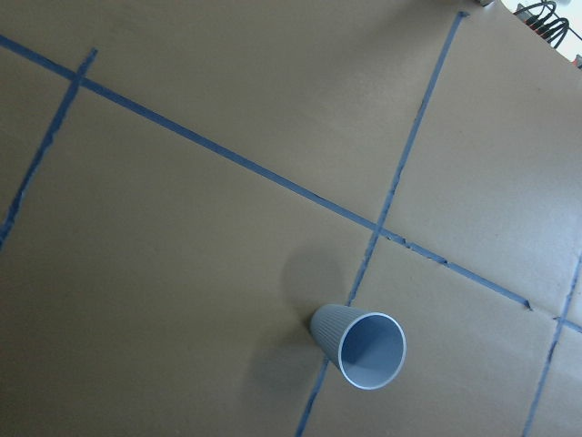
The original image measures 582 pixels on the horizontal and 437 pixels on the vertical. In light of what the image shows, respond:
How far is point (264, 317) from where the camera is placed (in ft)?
1.723

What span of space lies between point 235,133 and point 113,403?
335 millimetres

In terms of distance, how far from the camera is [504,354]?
66.8 cm

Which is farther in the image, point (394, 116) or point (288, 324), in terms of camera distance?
point (394, 116)

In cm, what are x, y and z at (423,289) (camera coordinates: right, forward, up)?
(19.0, 61.0, -9.9)

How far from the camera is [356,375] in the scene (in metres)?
0.481

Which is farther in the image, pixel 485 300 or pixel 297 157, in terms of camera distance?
pixel 485 300

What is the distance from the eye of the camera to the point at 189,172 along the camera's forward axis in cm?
48.8

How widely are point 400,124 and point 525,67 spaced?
0.255 meters

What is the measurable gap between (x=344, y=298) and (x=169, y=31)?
38.8 centimetres

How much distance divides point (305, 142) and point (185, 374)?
31.6 centimetres

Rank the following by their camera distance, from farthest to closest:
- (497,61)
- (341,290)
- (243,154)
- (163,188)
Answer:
(497,61), (341,290), (243,154), (163,188)

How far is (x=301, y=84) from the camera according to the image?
1.751ft

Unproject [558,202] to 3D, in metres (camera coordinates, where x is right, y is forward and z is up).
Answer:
(0.443, 0.700, 0.031)

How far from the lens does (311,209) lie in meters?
0.544

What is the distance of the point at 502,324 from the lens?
66.5cm

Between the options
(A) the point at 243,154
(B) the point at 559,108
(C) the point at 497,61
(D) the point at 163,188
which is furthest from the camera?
(B) the point at 559,108

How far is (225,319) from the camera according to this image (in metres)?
0.508

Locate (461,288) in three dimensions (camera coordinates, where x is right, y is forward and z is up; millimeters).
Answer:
(255, 634, -101)

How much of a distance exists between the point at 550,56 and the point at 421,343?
50.7 cm

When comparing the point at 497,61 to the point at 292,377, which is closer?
the point at 292,377

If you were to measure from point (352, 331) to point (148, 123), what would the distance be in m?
0.354

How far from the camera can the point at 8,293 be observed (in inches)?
16.86
